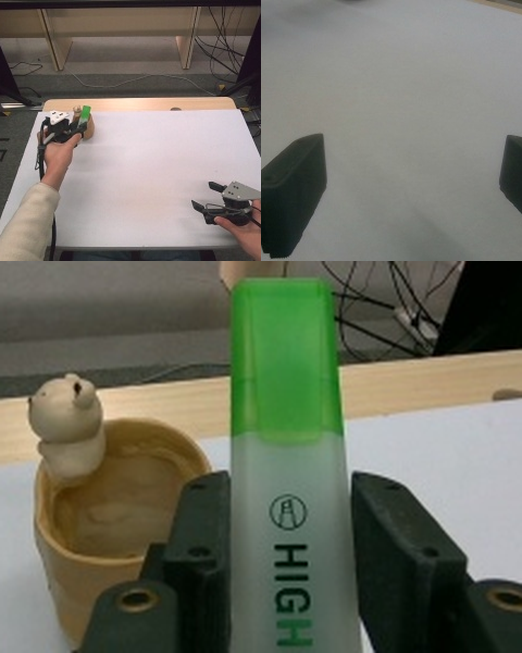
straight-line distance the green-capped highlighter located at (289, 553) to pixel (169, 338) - 1.83 m
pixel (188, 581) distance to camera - 0.07 m
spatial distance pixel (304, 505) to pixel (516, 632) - 0.04 m
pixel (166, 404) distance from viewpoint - 0.40 m
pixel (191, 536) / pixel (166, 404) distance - 0.33 m
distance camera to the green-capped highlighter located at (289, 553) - 0.09 m
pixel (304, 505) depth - 0.09 m
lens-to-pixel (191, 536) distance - 0.08 m
